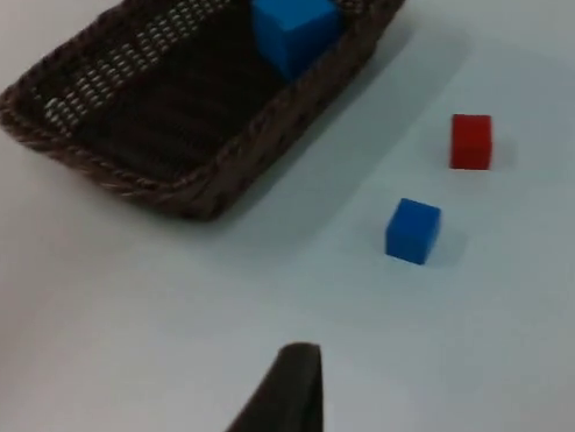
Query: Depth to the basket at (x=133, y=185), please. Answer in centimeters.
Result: 43.8 cm
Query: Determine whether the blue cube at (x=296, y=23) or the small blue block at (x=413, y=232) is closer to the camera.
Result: The small blue block
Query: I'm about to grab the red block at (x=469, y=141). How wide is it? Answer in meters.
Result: 0.029 m
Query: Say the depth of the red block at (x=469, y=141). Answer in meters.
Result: 0.500 m
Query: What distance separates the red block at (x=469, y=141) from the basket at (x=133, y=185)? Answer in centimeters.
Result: 22.8 cm
